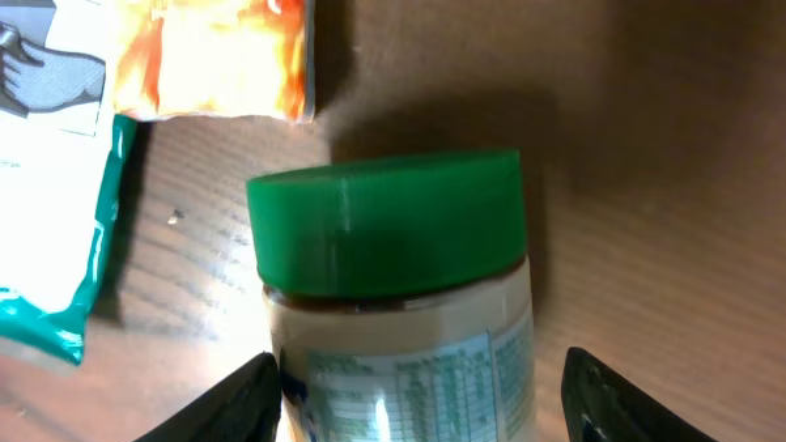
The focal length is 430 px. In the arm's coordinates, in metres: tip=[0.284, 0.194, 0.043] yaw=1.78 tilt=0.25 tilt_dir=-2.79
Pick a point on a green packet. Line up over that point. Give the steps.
Green packet: pixel (54, 234)
Spot straight below the gripper: (413, 389)
Offset right in the image ≈ -0.118 m
Offset up in the image ≈ 0.025 m
Image right, in the arm's axes = (cos(yaw), sin(yaw)) = (cos(1.78), sin(1.78)) = (-0.208, 0.978)
Image up, in the arm's axes = (-sin(yaw), cos(yaw)) = (-0.978, -0.208)
Move = offset right × image right + offset up × image up = -0.118 × (-0.208, 0.978) + 0.025 × (-0.978, -0.208) = (0.000, -0.121) m
New position = tip + move = (0.284, 0.194) + (0.000, -0.121) = (0.284, 0.073) m
Length of the move = √(0.000² + (-0.121)²) = 0.121 m
Lined up to begin with (within 0.02 m)? 0.121 ≥ 0.02, so no
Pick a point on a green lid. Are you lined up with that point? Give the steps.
Green lid: pixel (399, 226)
Spot straight below the gripper: (413, 389)
Offset right in the image ≈ -0.002 m
Offset up in the image ≈ 0.038 m
Image right, in the arm's axes = (cos(yaw), sin(yaw)) = (cos(1.78), sin(1.78)) = (-0.208, 0.978)
Image up, in the arm's axes = (-sin(yaw), cos(yaw)) = (-0.978, -0.208)
Move = offset right × image right + offset up × image up = -0.002 × (-0.208, 0.978) + 0.038 × (-0.978, -0.208) = (-0.037, -0.010) m
New position = tip + move = (0.284, 0.194) + (-0.037, -0.010) = (0.247, 0.184) m
Length of the move = √((-0.037)² + (-0.010)²) = 0.038 m
Lined up (within 0.02 m)? 0.038 ≥ 0.02, so no
